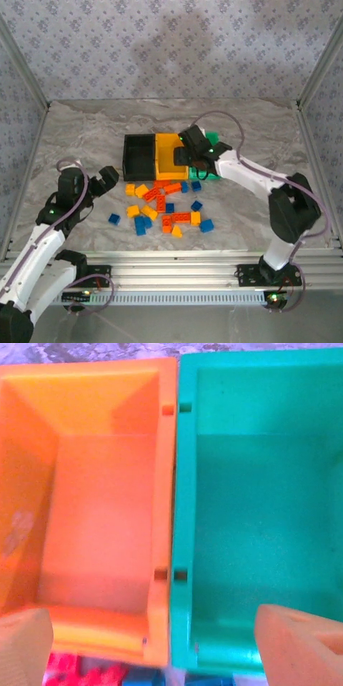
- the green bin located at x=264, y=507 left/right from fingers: right: 84 mm
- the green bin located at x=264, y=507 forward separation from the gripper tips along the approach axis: 120 mm
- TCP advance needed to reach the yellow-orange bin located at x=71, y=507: 142 mm
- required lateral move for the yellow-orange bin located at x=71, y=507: left
